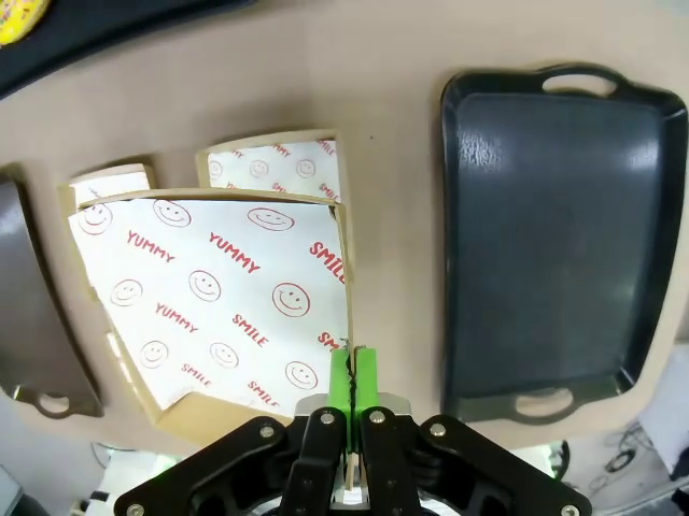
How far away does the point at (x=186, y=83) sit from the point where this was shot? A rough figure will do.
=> 32 centimetres
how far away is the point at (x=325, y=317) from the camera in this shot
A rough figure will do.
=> 15 centimetres
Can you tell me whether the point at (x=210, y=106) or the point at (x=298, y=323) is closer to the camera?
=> the point at (x=298, y=323)
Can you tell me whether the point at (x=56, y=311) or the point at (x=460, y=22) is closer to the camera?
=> the point at (x=460, y=22)
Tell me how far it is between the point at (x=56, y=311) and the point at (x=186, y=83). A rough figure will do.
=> 35 centimetres
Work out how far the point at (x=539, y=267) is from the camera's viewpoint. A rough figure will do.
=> 38 centimetres
